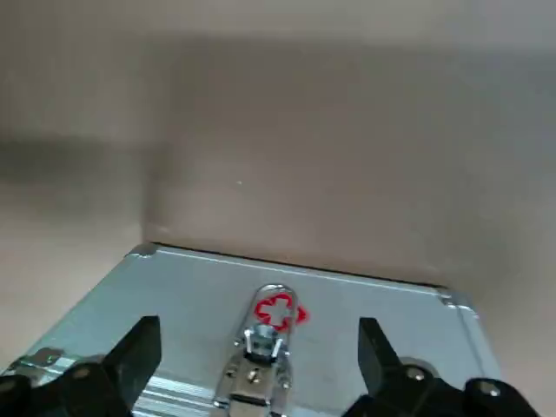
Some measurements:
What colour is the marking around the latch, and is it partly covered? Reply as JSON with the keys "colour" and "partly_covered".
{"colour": "red", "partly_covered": true}
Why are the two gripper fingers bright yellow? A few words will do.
They're black, not yellow.
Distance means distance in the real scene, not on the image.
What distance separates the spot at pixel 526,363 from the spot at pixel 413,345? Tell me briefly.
Roughly 0.147 m in a straight line.
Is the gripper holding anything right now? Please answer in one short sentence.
No, its fingers are open with nothing held between them.
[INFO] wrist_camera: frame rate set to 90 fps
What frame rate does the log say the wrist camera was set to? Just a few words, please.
90 fps
